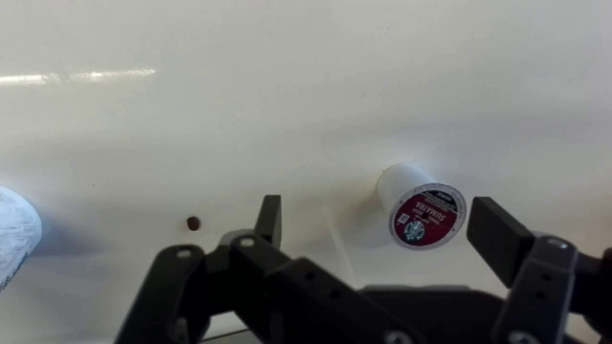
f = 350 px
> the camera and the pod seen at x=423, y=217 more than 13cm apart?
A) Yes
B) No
A
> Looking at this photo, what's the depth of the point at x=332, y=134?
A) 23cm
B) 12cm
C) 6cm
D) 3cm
A
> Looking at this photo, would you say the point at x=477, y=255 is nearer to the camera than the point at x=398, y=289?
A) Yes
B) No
B
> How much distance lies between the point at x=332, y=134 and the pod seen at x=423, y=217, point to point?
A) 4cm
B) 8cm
B
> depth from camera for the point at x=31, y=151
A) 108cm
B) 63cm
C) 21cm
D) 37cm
C
